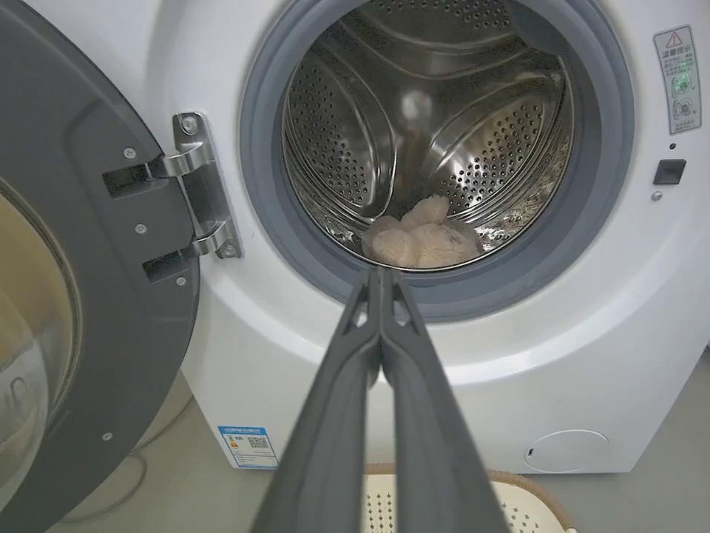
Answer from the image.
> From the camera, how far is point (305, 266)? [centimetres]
38.2
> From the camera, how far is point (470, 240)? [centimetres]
53.7
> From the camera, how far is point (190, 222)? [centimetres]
32.9
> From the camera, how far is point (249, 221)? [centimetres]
36.4
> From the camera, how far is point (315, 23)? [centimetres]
26.1
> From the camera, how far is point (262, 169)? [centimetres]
33.0
